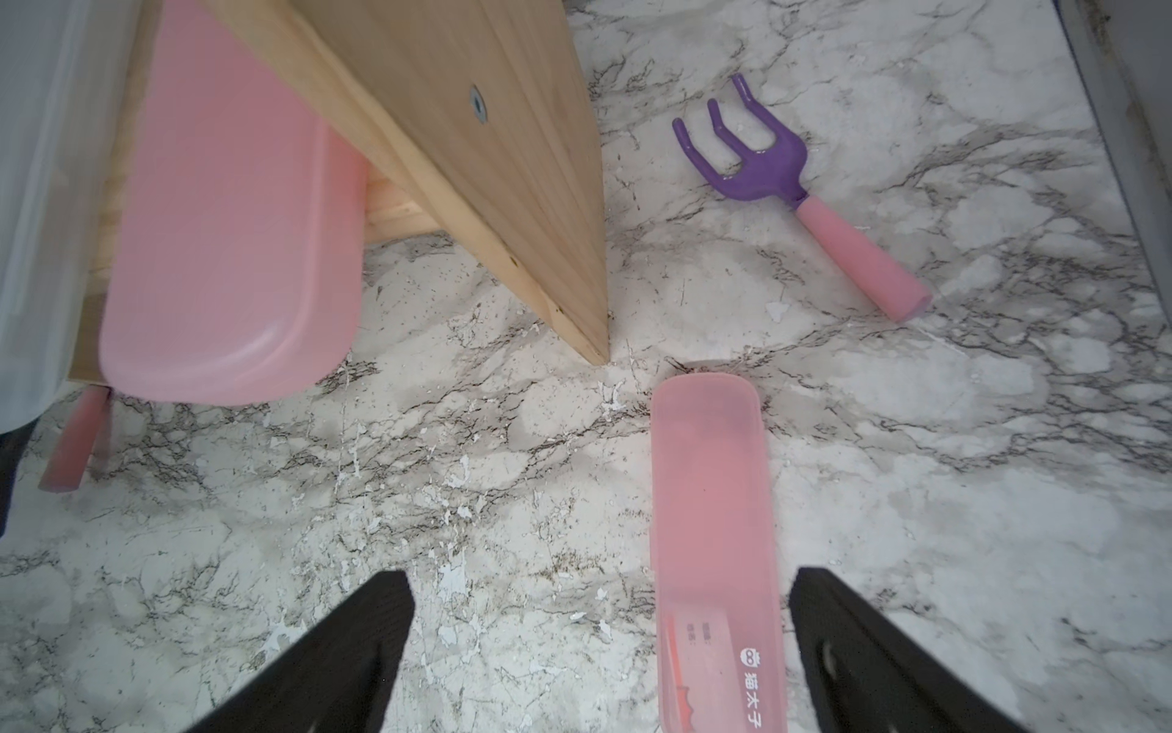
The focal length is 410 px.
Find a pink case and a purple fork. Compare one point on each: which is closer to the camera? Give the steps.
Pink case: pixel (234, 299), depth ≈ 10.5 cm
Purple fork: pixel (771, 169), depth ≈ 31.5 cm
Compare the depths: 10.5 < 31.5
Closer: pink case
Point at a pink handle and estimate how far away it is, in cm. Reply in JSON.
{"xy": [868, 266], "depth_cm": 27.4}
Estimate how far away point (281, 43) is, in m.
0.07
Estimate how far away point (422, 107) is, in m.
0.10
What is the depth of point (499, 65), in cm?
15.1
